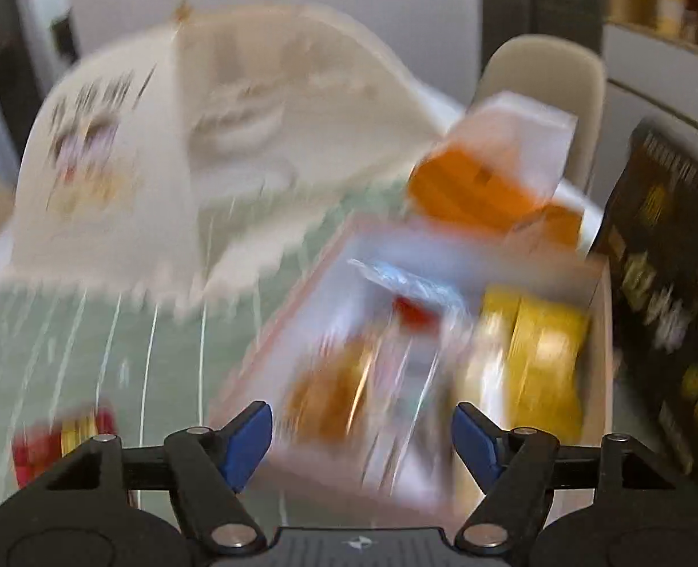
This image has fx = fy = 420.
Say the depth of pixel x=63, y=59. 285.4 centimetres
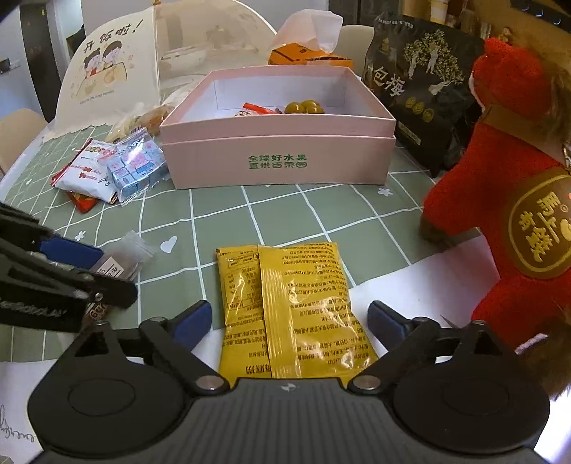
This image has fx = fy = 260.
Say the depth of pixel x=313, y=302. 13.1 centimetres
